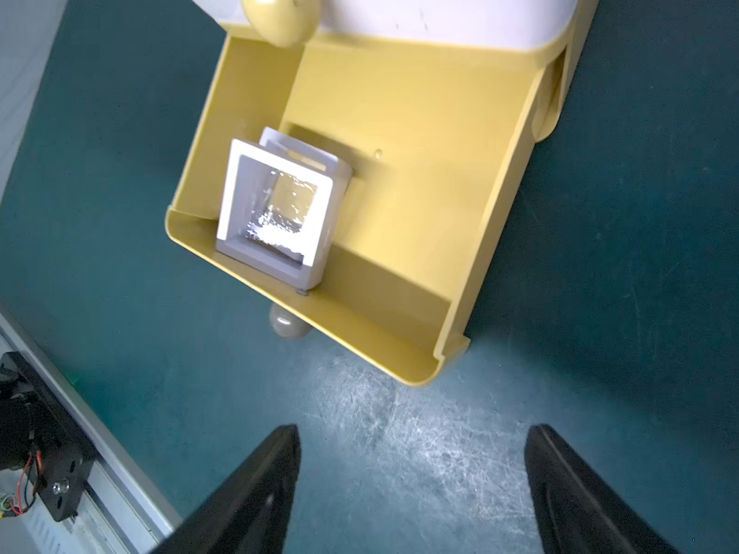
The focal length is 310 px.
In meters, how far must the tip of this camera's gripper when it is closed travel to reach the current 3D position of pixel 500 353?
0.099

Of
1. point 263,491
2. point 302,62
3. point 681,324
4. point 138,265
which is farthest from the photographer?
point 138,265

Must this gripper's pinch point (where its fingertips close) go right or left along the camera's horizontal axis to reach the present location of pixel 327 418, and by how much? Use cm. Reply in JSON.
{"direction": "left", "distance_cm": 4.2}

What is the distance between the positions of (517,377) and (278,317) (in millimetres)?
143

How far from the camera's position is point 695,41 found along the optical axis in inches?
5.57

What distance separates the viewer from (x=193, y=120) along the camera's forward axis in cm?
31.4

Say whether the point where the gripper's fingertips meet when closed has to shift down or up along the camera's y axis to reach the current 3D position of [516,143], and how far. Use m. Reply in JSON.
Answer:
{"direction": "up", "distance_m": 0.101}

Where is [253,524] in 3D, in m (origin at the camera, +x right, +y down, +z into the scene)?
(-0.027, 0.055, 0.078)

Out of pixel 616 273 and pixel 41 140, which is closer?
pixel 616 273

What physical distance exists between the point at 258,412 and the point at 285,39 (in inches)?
8.81

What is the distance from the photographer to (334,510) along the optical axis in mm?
210

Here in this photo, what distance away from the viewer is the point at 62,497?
326 mm

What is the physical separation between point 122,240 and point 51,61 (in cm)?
31.5

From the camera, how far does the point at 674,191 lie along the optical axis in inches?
5.54

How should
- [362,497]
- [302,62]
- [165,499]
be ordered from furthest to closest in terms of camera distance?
1. [165,499]
2. [302,62]
3. [362,497]

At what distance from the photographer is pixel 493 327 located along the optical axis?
6.86 inches

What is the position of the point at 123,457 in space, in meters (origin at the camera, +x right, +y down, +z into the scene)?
(-0.219, 0.151, 0.307)

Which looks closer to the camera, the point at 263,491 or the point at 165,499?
the point at 263,491

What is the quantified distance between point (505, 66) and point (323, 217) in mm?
121

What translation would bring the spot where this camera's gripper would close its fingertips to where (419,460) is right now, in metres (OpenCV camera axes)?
(0.016, 0.054, 0.093)

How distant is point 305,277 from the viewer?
7.85 inches

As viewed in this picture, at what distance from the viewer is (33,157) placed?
45.3 centimetres

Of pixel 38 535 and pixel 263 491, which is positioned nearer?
pixel 263 491

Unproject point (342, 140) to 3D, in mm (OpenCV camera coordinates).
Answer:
(-18, -91, 223)

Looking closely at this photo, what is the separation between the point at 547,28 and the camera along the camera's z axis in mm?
98

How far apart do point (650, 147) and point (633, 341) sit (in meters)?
0.095

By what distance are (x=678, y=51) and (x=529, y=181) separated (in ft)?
0.308
